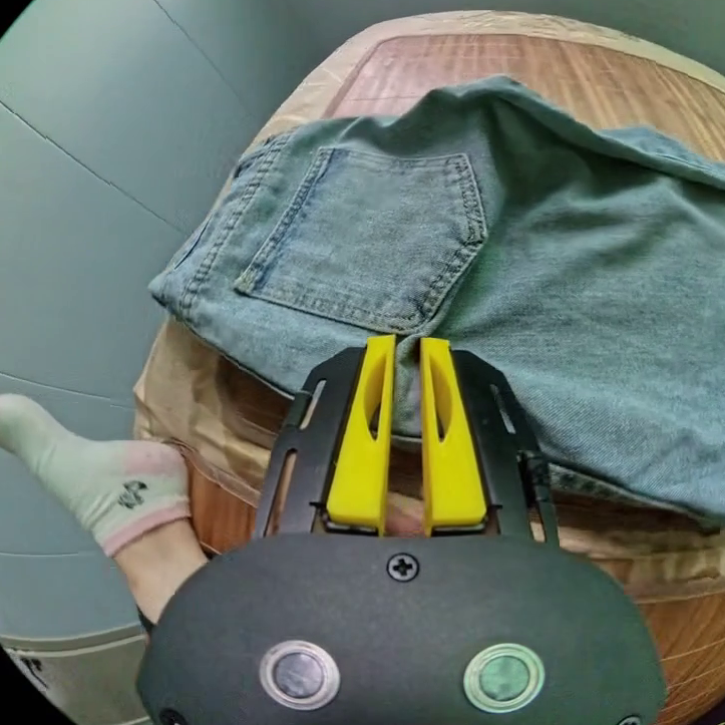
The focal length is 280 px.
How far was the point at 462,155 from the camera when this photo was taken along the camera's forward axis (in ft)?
0.585

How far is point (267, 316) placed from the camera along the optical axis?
18.6 cm

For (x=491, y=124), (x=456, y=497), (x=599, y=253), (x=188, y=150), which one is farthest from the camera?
(x=188, y=150)

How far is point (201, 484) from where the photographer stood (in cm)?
22.4

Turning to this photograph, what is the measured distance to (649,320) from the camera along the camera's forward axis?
0.116m

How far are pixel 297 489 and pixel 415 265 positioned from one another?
0.152 m

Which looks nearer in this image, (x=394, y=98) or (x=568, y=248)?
(x=568, y=248)

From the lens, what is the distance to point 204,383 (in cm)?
24.1

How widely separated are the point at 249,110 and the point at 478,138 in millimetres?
999

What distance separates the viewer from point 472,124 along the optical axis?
0.571 ft

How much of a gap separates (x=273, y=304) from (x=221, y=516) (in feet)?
0.610

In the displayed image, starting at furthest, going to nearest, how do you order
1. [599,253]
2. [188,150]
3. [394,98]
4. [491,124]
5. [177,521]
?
[188,150] > [394,98] > [177,521] > [491,124] > [599,253]

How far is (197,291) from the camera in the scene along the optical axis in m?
0.195

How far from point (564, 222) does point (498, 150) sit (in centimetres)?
8.3

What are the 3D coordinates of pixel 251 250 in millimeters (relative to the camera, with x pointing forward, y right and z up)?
(201, -88, 84)

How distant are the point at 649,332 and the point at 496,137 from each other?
0.191 m

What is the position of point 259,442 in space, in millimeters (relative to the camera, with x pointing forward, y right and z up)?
(208, -80, -61)

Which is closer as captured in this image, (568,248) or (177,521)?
(568,248)

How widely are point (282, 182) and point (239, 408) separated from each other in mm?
194

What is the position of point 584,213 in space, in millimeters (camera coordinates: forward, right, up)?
(140, 152, 104)

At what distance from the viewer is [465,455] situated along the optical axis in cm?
7.4

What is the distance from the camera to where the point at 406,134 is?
0.645 feet

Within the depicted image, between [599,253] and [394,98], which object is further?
[394,98]
